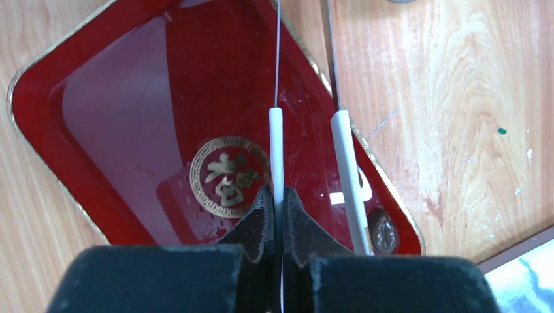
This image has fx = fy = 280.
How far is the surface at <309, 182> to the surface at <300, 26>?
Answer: 9.9 centimetres
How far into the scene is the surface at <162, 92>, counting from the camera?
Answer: 17.9 centimetres
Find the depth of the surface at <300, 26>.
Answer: 17.4 centimetres
